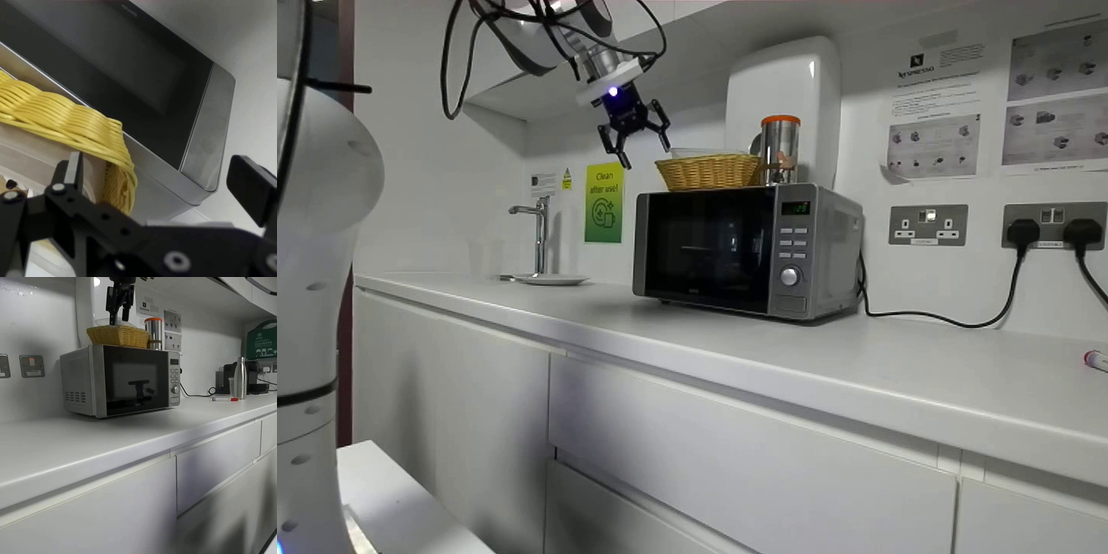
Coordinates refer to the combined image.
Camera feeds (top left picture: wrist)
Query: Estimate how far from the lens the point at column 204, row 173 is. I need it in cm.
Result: 26.0 cm
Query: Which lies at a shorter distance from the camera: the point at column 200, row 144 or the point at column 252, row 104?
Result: the point at column 200, row 144
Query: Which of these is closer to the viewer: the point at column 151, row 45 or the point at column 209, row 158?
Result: the point at column 209, row 158
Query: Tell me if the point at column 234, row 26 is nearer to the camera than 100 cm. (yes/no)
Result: yes
